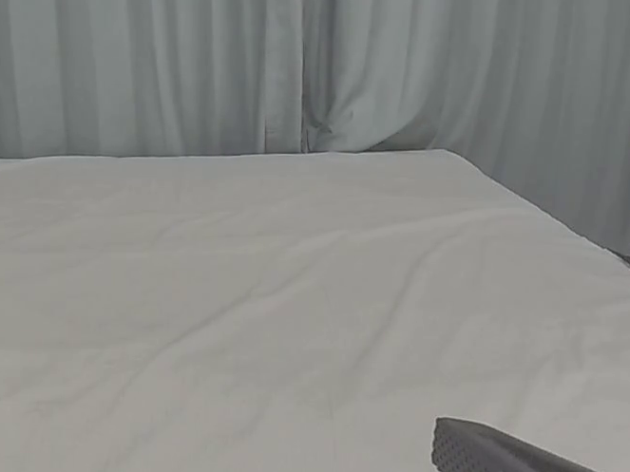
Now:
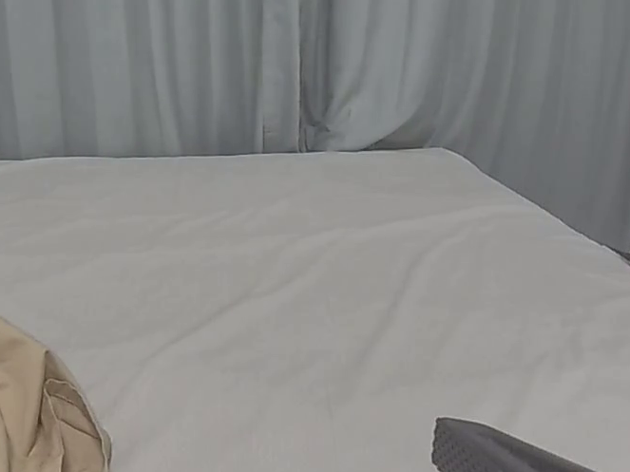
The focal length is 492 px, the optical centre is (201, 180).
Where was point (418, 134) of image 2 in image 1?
[420, 136]
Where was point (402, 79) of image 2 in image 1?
[404, 81]
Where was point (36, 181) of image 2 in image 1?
[38, 180]
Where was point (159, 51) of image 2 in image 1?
[161, 51]
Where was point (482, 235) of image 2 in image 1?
[483, 237]
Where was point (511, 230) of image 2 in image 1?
[512, 232]
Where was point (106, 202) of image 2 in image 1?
[108, 202]
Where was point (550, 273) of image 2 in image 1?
[551, 275]
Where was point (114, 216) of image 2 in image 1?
[115, 215]
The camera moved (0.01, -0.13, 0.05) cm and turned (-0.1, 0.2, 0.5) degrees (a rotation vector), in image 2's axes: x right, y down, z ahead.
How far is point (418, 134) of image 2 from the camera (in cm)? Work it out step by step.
Match in image 1: (420, 136)
Lens distortion: too large to triangulate
Depth by eye ~ 143.9 cm
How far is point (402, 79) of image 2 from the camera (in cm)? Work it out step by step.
Match in image 1: (404, 81)
Lens distortion: too large to triangulate
Depth by eye ~ 137.5 cm
